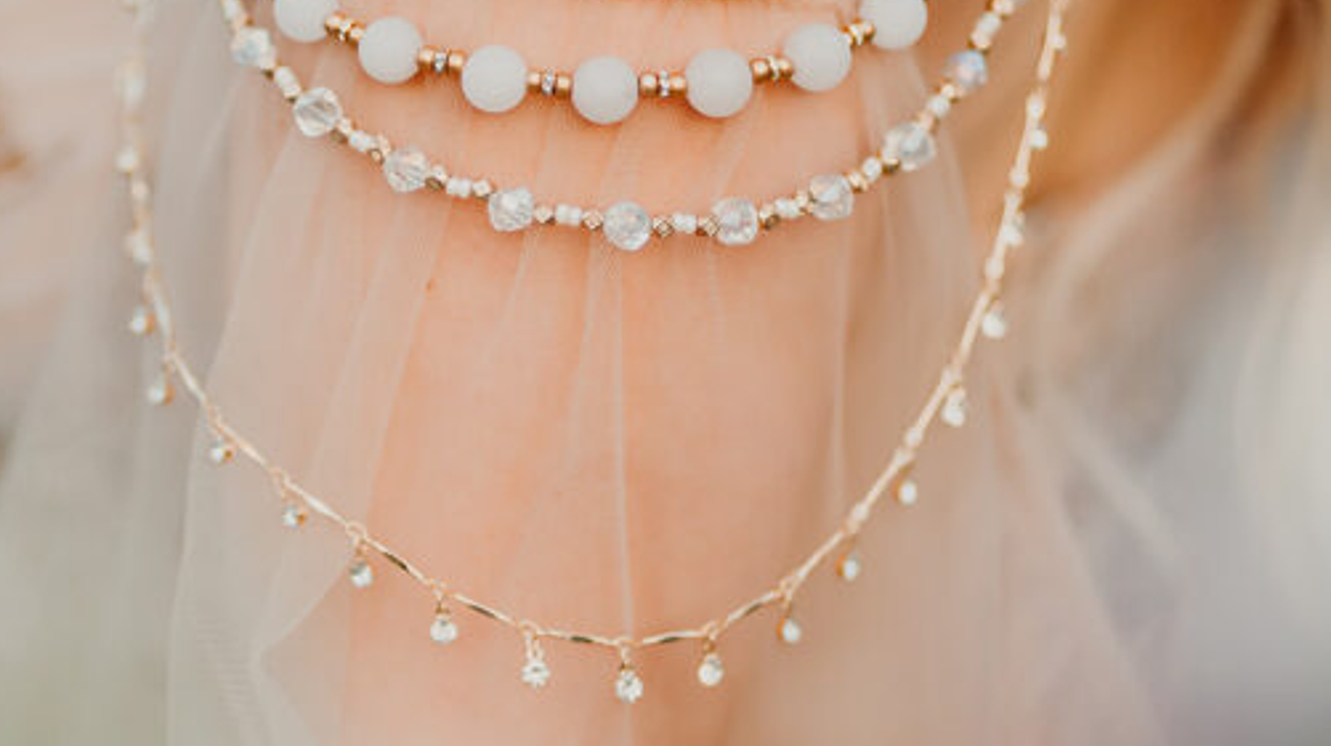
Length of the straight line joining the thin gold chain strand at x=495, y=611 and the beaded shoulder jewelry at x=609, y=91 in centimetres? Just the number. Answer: 8
